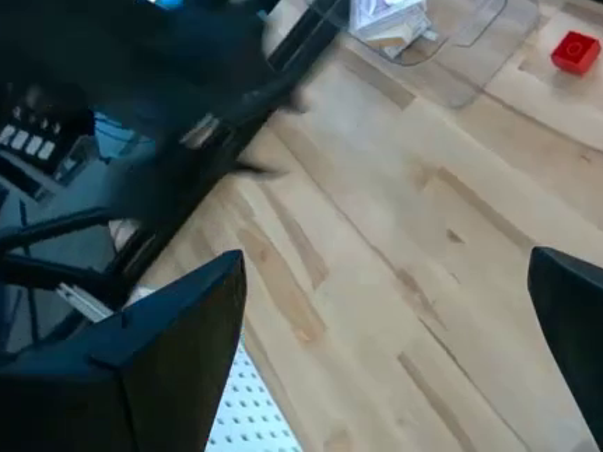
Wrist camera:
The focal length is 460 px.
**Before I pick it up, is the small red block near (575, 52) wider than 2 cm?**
Yes

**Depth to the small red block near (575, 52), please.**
Roughly 44 cm.

